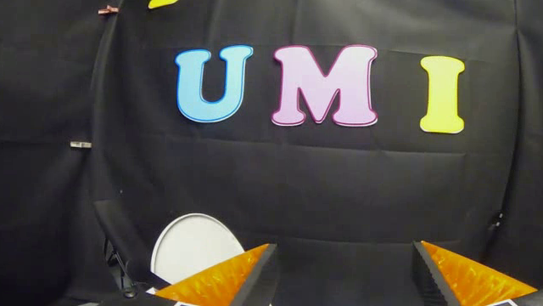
estimated depth of point (171, 179) = 46.2 inches
camera range to point (456, 32) = 29.3 inches
viewer distance to point (155, 82) = 45.0 inches
point (293, 102) to point (155, 82) straight line = 26.3 inches
distance camera to point (470, 48) = 28.8 inches
point (460, 100) z-depth = 30.7 inches
point (441, 59) distance from point (470, 48) = 5.4 inches
